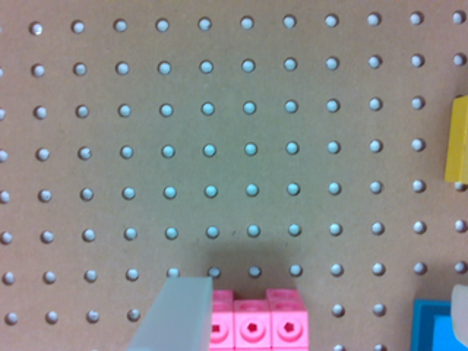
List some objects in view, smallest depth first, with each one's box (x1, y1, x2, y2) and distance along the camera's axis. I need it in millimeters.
1. pink plastic block: [234, 300, 272, 350]; 238 mm
2. pink plastic block: [209, 290, 234, 350]; 238 mm
3. pink plastic block: [266, 290, 309, 350]; 238 mm

